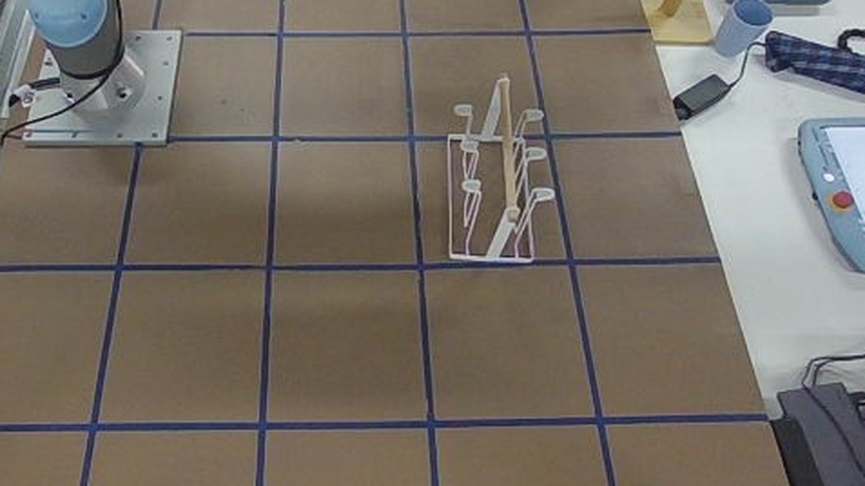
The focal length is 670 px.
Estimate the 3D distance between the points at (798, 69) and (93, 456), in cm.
144.2
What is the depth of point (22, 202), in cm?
111.9
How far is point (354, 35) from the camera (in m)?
1.294
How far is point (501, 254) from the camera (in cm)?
106.0
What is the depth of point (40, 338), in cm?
100.6
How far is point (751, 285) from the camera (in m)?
1.122
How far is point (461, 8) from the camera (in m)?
1.323
